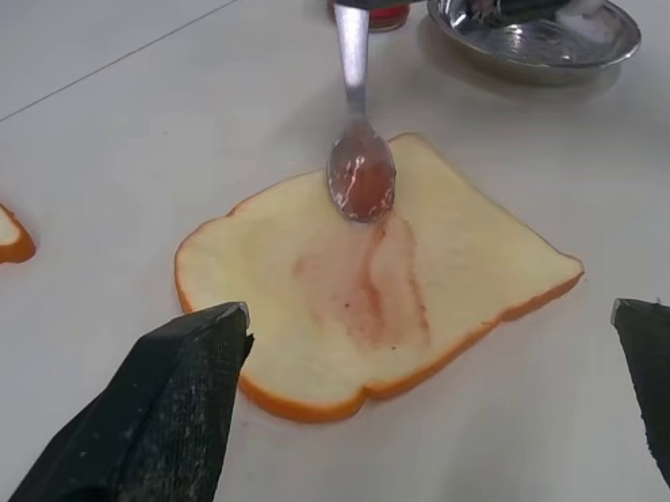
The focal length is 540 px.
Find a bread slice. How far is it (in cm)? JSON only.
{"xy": [362, 309], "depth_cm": 19.1}
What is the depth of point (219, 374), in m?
0.09
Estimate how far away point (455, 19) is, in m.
0.35
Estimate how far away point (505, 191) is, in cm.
25.7
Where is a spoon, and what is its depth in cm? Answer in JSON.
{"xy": [362, 169], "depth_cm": 21.3}
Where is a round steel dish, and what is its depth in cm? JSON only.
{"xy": [554, 50], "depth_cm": 34.4}
